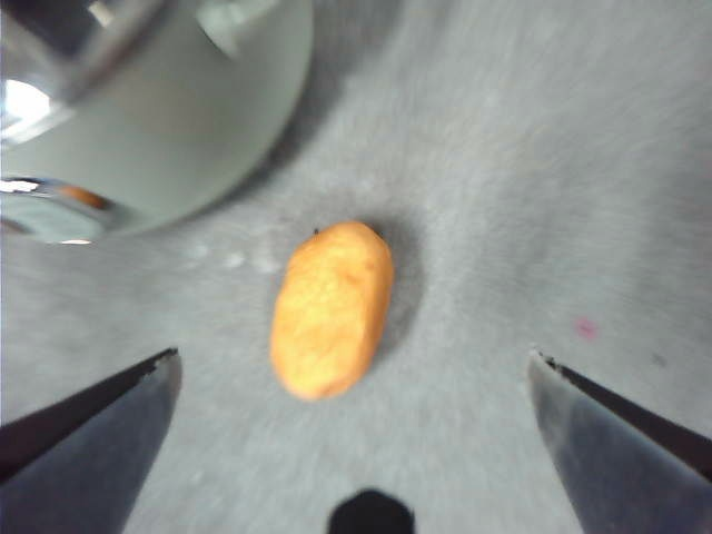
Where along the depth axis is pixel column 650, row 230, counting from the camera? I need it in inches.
10.3 inches.
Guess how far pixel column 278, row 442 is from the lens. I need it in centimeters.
28.4 centimeters.
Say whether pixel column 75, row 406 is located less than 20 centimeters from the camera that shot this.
Yes.
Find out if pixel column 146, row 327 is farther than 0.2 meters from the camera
Yes.
